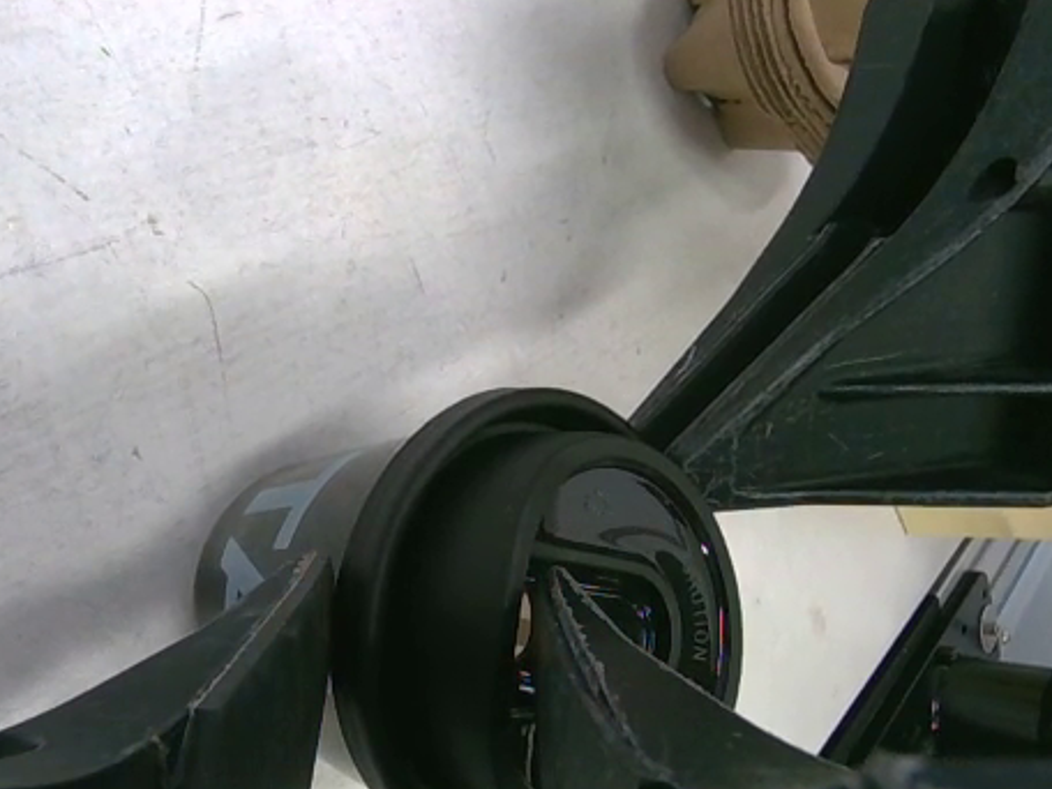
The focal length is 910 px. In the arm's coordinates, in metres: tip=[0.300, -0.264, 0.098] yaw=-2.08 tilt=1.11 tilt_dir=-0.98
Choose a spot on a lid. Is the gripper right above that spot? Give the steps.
Lid: at (462, 677)
Spot straight below the gripper: (425, 583)
Offset right in the picture ≈ -0.007 m, after correcting for the viewing angle (in raw pixels, the point is right of the landing spot)
Offset up in the picture ≈ -0.013 m
Picture right, in the arm's axes = (cos(yaw), sin(yaw)) = (cos(-2.08), sin(-2.08)) = (-0.487, -0.873)
Picture up, in the arm's axes = (-sin(yaw), cos(yaw)) = (0.873, -0.487)
Move = offset right · picture right + offset up · picture up = -0.007 · (-0.487, -0.873) + (-0.013) · (0.873, -0.487) = (-0.008, 0.012) m
Goal = tip + move = (0.300, -0.264) + (-0.008, 0.012) = (0.292, -0.252) m
Distance to move = √((-0.008)² + 0.012²) = 0.014 m
Lined up (within 0.02 m)? 0.014 < 0.02, so yes
